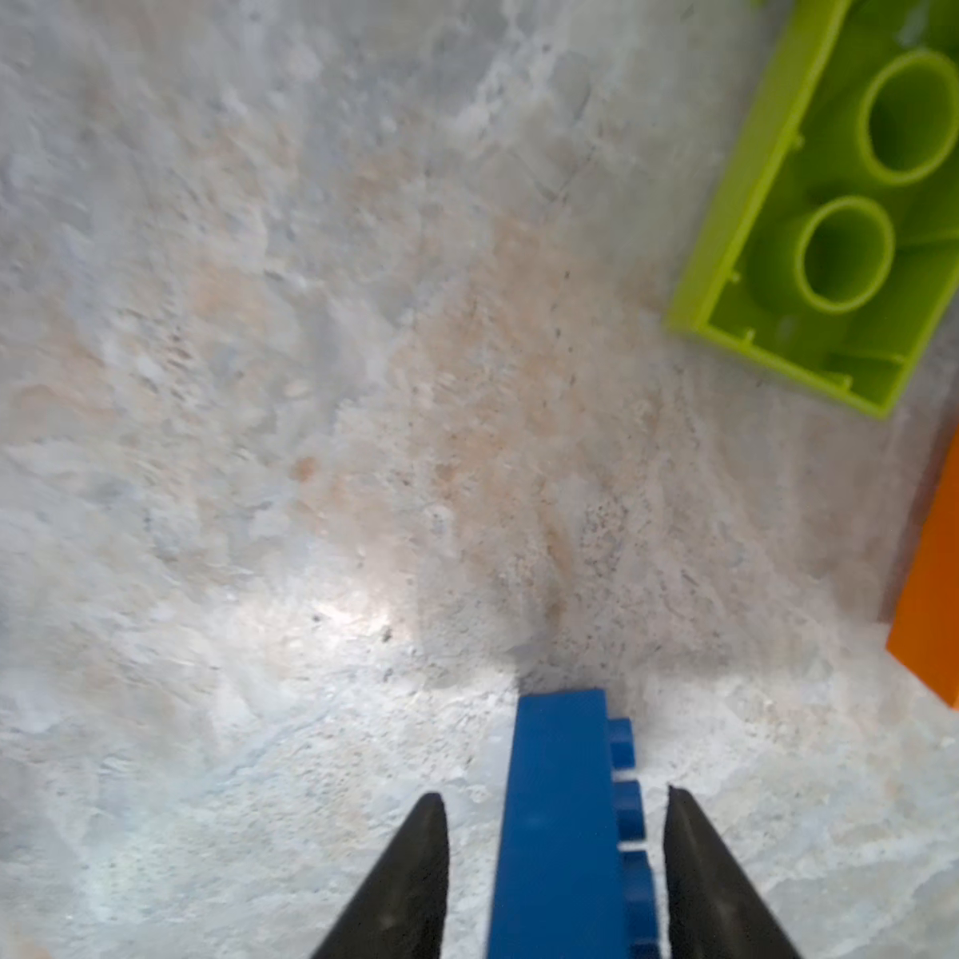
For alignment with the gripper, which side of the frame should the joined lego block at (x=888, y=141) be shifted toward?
left
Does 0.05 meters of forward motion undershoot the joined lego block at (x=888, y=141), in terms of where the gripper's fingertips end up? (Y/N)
N
